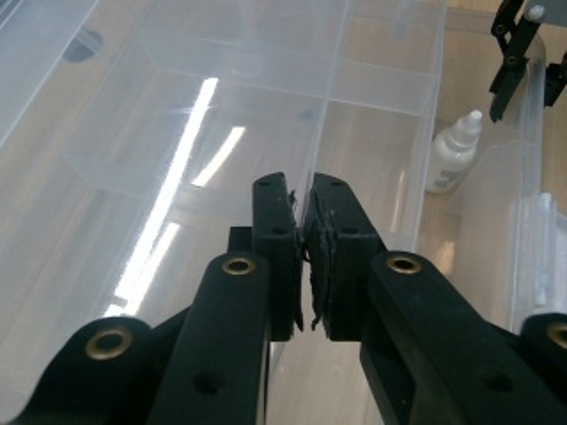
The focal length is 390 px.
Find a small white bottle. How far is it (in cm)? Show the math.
Location: (456, 142)
Endpoints: (432, 145), (473, 156)
Size in the image = √((473 - 432)² + (156 - 145)²) = 42 px
Physical size ≈ 2.8 cm
Distance from the camera = focal length · physical size / size in the image = 390 · 2.8 / 42 = 26.0 cm
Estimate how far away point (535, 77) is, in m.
0.242
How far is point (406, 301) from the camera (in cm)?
6.5
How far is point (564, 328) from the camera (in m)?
0.061
